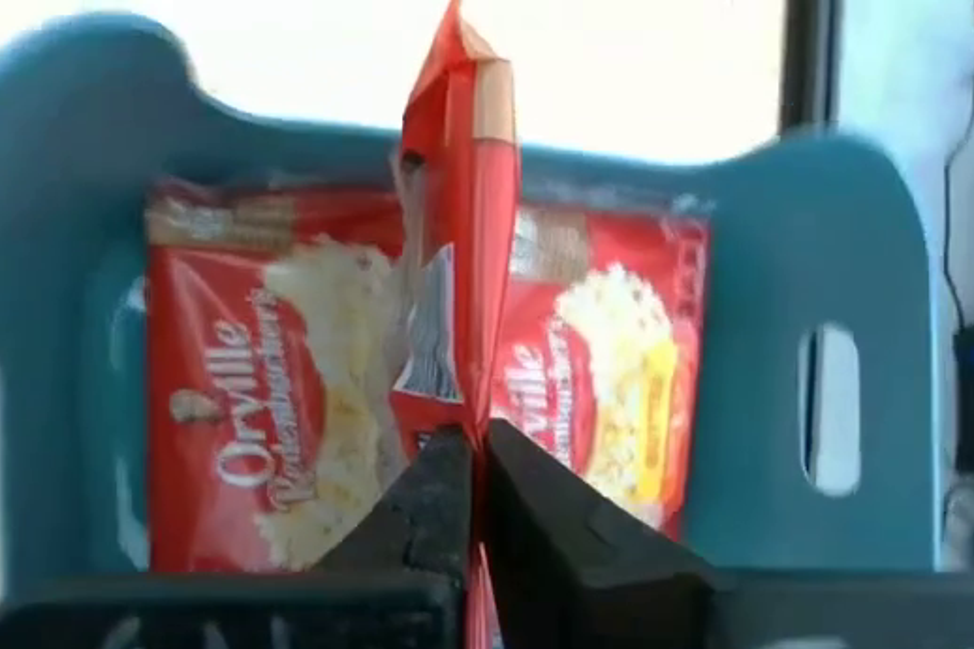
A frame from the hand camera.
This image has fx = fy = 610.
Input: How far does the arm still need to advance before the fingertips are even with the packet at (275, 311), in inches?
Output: approx. 3.0 inches
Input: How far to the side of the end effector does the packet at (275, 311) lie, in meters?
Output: 0.048 meters left
